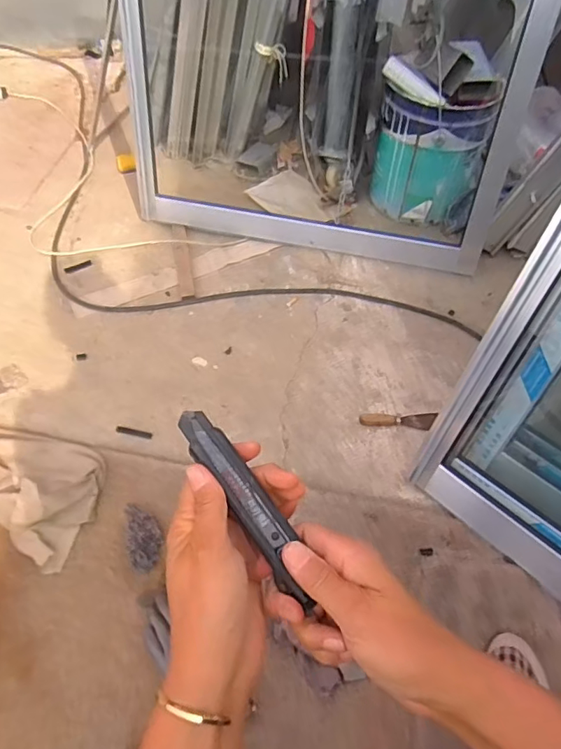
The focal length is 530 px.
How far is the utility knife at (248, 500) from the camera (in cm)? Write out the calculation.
Opposite edges: (187, 411), (315, 607)
Physical span across the view ≈ 15.9 cm
Apparent span = √((315 - 187)² + (607 - 411)²) = 234 px
Distance from the camera = focal length × physical span / apparent span = 530 × 15.9 / 234 = 36.0 cm
